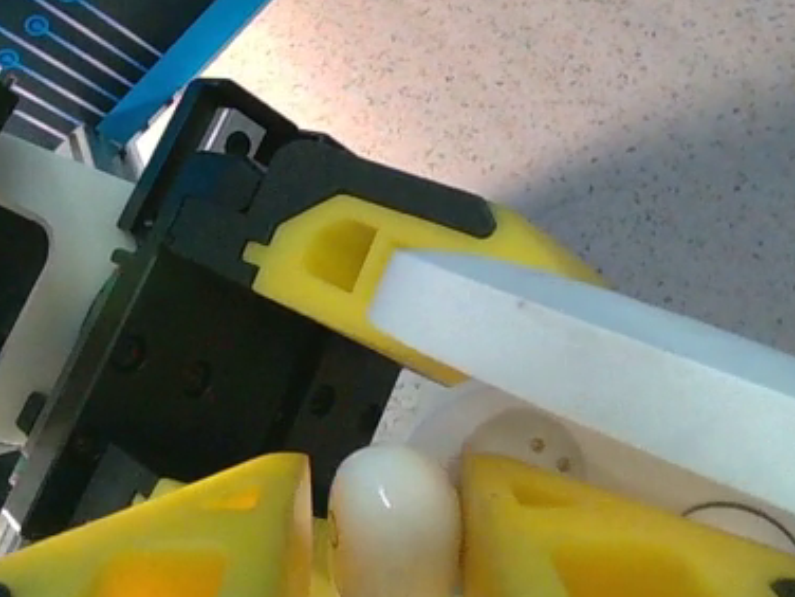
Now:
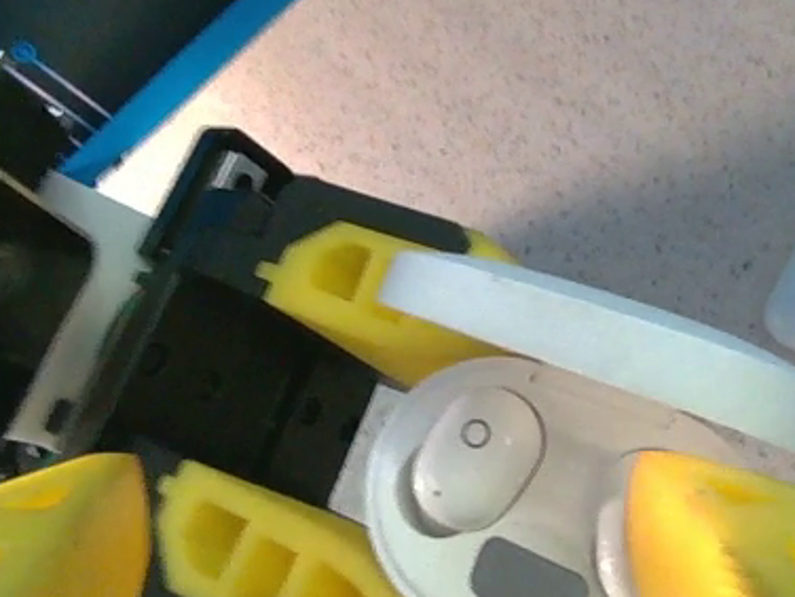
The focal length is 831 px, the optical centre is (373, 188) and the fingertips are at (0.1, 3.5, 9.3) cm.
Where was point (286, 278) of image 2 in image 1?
[277, 263]
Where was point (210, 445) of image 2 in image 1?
[200, 446]
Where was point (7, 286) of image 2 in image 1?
out of view
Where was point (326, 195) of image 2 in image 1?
[329, 161]
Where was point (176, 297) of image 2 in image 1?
[153, 281]
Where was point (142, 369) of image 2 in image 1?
[116, 365]
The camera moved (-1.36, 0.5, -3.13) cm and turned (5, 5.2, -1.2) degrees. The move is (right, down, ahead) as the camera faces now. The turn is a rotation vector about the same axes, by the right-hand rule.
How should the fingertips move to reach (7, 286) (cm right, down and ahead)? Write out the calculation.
Same point in image 1: out of view, so can't triangulate
Depth ≈ 14.6 cm
Right of the camera = (x − centre x) × depth ÷ focal length = (7 − 373) × 14.6 ÷ 831 = -6.4 cm
Down from the camera = (y − centre y) × depth ÷ focal length = (286 − 188) × 14.6 ÷ 831 = 1.7 cm
Offset = (right, down, depth) − fingertips = (-6.4, 1.7, 14.6) − (0.1, 3.5, 9.3) = (-6.5, -1.8, 5.3) cm
Is that point where the fingertips would close? no
